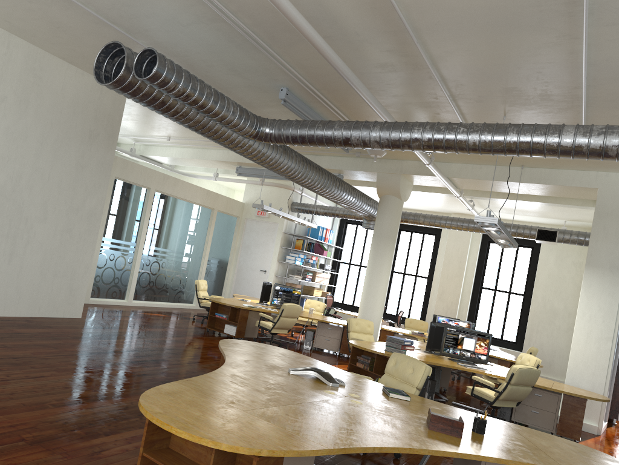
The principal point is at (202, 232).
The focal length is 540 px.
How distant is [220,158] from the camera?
1414 cm

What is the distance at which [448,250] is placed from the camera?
16.9 meters

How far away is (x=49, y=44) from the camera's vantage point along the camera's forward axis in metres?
8.48

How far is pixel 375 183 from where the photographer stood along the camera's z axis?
14403mm

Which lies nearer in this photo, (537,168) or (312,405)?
(312,405)

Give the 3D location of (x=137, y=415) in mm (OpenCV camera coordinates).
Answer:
(-639, 1795, 5280)

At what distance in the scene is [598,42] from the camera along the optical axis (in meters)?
5.21

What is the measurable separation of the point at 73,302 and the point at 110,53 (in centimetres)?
529

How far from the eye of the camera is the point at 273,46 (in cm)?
685

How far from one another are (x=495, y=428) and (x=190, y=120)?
486cm

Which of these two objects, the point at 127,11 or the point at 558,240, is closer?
the point at 127,11

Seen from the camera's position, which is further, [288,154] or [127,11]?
[288,154]

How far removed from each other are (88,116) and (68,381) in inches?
212

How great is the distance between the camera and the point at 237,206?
1702 cm

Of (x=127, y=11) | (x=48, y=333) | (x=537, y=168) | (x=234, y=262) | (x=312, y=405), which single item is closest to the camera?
(x=312, y=405)

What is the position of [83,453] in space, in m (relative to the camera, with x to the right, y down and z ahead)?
(-0.91, 1.70, 4.12)

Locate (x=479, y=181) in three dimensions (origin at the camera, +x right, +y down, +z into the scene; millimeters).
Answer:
(5487, -1013, 10633)

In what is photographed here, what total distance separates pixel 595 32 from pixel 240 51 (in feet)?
12.7

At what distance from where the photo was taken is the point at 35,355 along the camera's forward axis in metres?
6.82

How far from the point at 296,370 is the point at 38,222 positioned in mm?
5790

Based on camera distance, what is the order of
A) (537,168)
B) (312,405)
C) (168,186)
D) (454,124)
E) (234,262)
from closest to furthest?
(312,405) < (454,124) < (537,168) < (168,186) < (234,262)

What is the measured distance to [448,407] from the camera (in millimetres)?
4905

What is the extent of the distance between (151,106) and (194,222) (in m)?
8.94
